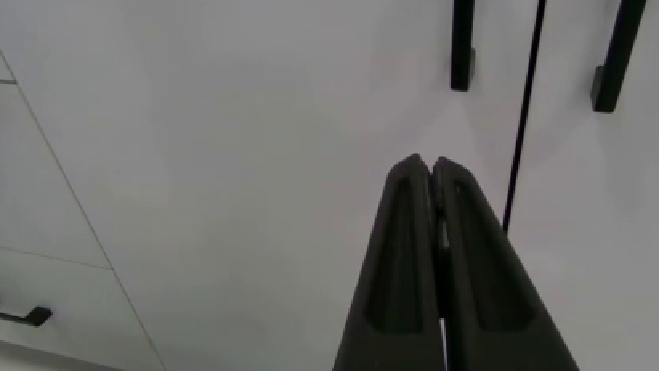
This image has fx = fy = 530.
Which is the closer of the two, the spot at pixel (x=52, y=230) or the spot at pixel (x=291, y=190)?
spot at pixel (x=291, y=190)
Is the spot at pixel (x=584, y=47) more distant from the camera than 110mm? Write 1 for yes and 0 for no.
1
Who's farther from the camera here, the spot at pixel (x=602, y=199) or the spot at pixel (x=199, y=370)?
spot at pixel (x=199, y=370)
Depth comparison between the spot at pixel (x=319, y=214) and the spot at pixel (x=485, y=148): which is farther?
spot at pixel (x=319, y=214)
How far does the spot at pixel (x=319, y=214) sit from the spot at pixel (x=602, y=199) (mm)?
199
Determine the distance from the spot at pixel (x=199, y=370) to the spot at pixel (x=52, y=230). (in mm)
223
